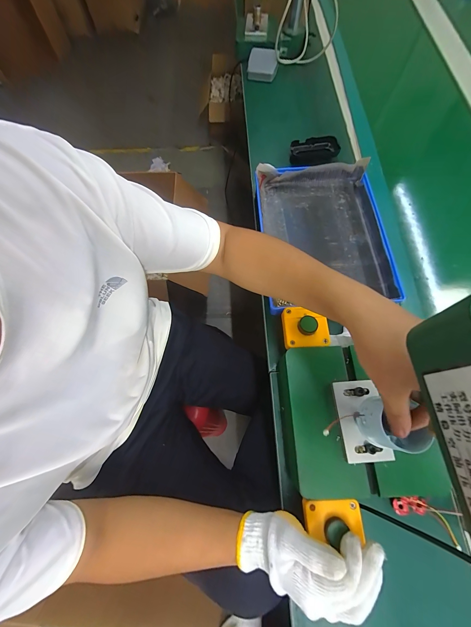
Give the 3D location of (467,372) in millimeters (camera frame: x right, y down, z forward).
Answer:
(93, 24, 103)

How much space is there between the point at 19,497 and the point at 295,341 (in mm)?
364

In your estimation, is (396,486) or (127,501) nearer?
(396,486)

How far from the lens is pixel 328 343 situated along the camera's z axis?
39.4 cm

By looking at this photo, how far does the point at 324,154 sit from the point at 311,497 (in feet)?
2.20

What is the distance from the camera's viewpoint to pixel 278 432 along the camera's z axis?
404mm

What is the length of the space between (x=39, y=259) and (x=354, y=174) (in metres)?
0.59

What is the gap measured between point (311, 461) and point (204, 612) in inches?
21.46

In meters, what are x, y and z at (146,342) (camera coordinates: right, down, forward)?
(-0.173, 0.057, 0.501)

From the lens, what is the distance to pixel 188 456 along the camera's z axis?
1.547ft

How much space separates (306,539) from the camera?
10.84 inches

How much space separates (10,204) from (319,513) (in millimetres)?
448

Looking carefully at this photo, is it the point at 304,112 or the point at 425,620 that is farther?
the point at 304,112

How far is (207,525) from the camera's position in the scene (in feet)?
1.14

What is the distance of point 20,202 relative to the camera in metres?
0.20

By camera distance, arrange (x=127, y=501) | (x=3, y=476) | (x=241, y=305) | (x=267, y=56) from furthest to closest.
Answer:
(x=241, y=305) > (x=267, y=56) > (x=127, y=501) > (x=3, y=476)

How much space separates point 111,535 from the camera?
1.127ft

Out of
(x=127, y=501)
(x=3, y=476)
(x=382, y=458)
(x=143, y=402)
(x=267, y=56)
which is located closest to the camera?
(x=3, y=476)

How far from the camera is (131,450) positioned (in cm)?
47.1

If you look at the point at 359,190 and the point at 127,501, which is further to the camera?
the point at 359,190

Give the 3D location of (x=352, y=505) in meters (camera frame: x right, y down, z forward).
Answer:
(0.147, 0.242, 0.322)

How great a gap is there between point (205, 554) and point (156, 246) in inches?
15.28

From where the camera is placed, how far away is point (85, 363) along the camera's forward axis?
1.069ft
